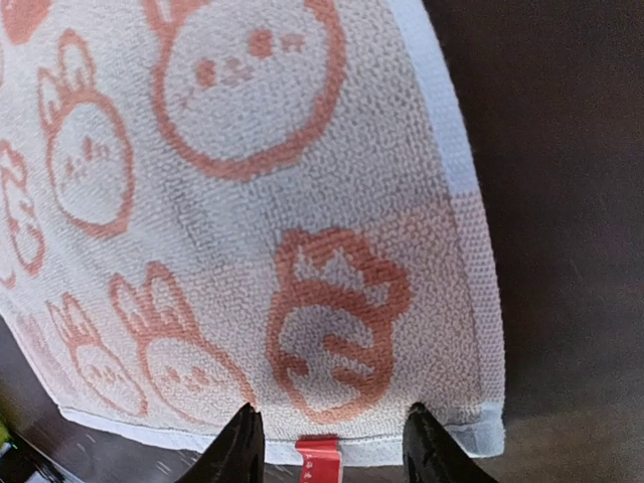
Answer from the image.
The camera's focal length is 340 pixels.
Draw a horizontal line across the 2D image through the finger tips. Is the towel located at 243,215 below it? No.
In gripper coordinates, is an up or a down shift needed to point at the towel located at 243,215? You'd move up.
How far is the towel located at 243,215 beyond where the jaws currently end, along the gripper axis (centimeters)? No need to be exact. It's 1 centimeter.
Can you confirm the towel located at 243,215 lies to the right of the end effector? no
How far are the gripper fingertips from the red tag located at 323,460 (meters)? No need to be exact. I'd put it at 0.02 meters.
